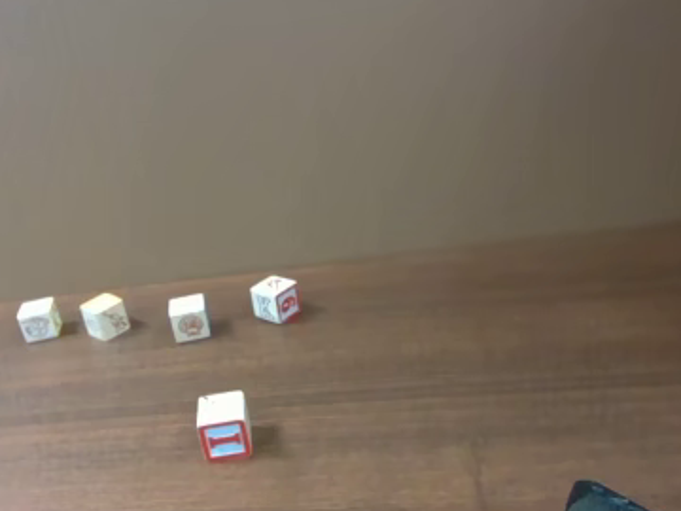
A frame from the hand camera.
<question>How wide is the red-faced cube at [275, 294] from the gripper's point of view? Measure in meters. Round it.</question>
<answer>Roughly 0.04m</answer>
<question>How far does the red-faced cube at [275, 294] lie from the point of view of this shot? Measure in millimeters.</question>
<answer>Roughly 518mm</answer>
